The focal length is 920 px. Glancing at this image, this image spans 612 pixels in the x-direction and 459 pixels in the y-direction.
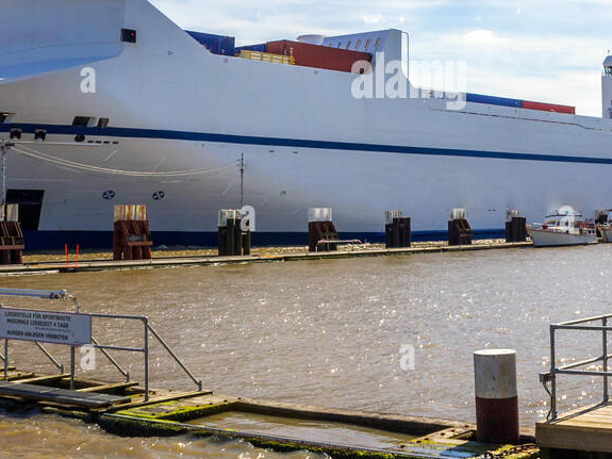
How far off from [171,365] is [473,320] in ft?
20.0

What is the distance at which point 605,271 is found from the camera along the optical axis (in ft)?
89.2

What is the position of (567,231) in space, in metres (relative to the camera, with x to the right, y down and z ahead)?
(12.03, 0.13, 41.26)

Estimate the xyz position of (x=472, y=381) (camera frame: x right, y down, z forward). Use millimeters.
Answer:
(1957, 1772, 10812)

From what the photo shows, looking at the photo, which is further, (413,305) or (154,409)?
(413,305)

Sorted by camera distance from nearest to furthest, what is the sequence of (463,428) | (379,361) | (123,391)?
(463,428) → (123,391) → (379,361)

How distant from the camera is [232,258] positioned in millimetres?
29659

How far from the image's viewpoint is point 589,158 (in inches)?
2061

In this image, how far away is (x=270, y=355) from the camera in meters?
13.0

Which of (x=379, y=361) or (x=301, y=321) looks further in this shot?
(x=301, y=321)

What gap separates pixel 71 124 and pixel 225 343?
653 inches

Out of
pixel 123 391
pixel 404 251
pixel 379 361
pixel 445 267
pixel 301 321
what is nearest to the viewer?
pixel 123 391

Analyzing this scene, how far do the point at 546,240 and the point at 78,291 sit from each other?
25.4 meters

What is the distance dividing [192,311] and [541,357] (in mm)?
7810

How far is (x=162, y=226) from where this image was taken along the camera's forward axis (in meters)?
32.5

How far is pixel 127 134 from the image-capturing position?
2955cm

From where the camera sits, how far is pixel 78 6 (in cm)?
3032

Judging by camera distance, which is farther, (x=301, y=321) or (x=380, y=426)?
(x=301, y=321)

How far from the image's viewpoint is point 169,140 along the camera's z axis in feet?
100

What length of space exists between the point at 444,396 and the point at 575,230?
113 feet

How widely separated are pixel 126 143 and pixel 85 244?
3943mm

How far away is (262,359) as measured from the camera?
12.6 m

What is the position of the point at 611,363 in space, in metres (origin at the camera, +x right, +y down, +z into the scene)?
(3.95, 1.73, 11.71)
